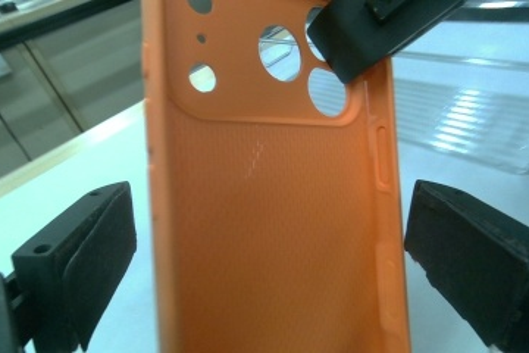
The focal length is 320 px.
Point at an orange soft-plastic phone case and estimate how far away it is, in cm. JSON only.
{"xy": [275, 194], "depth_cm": 9.2}
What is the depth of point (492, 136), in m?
0.24
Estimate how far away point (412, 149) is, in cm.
24.9
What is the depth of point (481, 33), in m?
0.36
